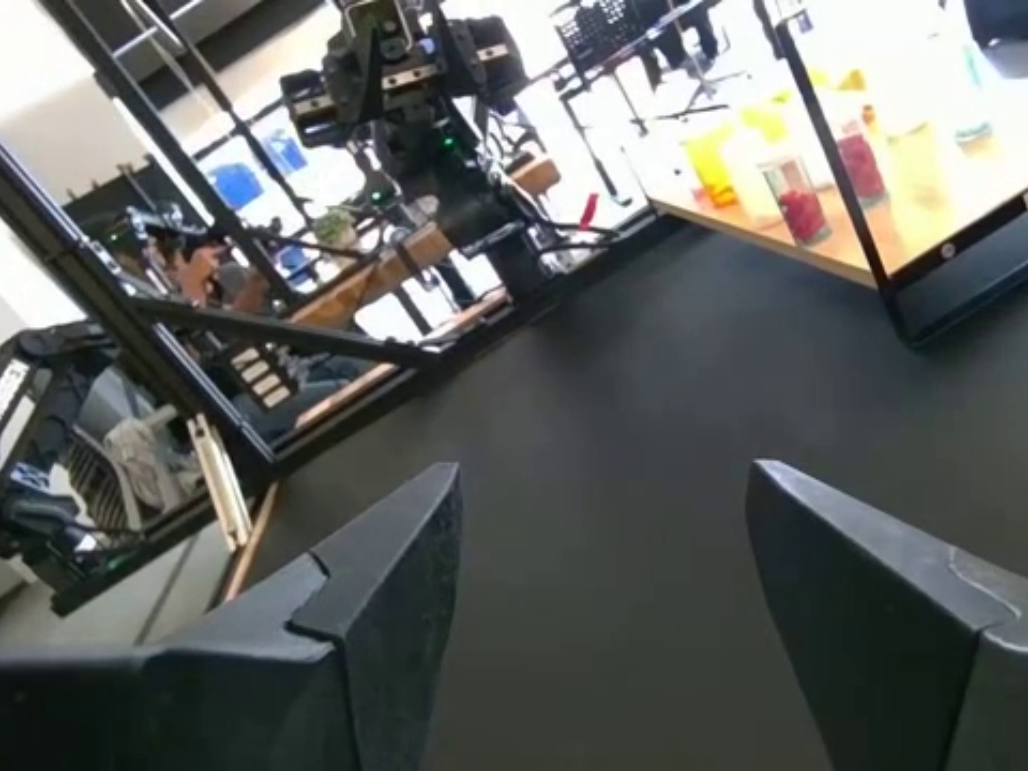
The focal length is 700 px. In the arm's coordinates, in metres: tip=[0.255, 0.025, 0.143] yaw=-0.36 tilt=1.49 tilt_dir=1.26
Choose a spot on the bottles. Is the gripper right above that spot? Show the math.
Bottles: at (797, 174)
Going straight down, the gripper lands: below the image
Error right in the image ≈ 0.125 m
Error up in the image ≈ 0.394 m
Image right, in the arm's axes = (cos(yaw), sin(yaw)) = (cos(-0.36), sin(-0.36)) = (0.936, -0.352)
Image up, in the arm's axes = (-sin(yaw), cos(yaw)) = (0.352, 0.936)
Move = error right × image right + error up × image up = 0.125 × (0.936, -0.352) + 0.394 × (0.352, 0.936) = (0.256, 0.325) m
Goal = tip + move = (0.255, 0.025) + (0.256, 0.325) = (0.511, 0.350) m
Distance to move = √(0.256² + 0.325²) = 0.414 m
Lined up (within 0.02 m)? 0.414 ≥ 0.02, so no
